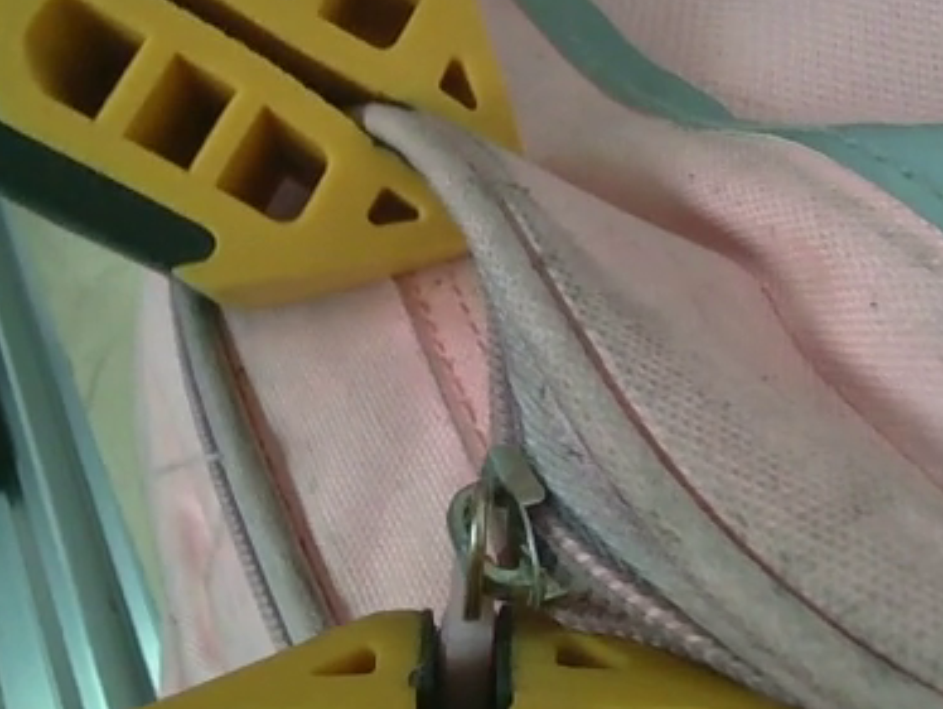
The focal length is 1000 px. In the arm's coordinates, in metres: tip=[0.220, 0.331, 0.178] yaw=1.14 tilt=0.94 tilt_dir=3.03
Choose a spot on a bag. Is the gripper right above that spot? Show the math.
Bag: pixel (856, 304)
Spot straight below the gripper: (467, 655)
Gap right in the image ≈ 0.038 m
Gap up in the image ≈ 0.032 m
Image right, in the arm's axes = (cos(yaw), sin(yaw)) = (cos(1.14), sin(1.14)) = (0.418, 0.909)
Image up, in the arm's axes = (-sin(yaw), cos(yaw)) = (-0.909, 0.418)
Move = gap right · image right + gap up · image up = 0.038 · (0.418, 0.909) + 0.032 · (-0.909, 0.418) = (-0.013, 0.048) m
Goal = tip + move = (0.220, 0.331) + (-0.013, 0.048) = (0.207, 0.379) m
Distance to move = √((-0.013)² + 0.048²) = 0.050 m
Lined up (within 0.02 m)? 0.050 ≥ 0.02, so no
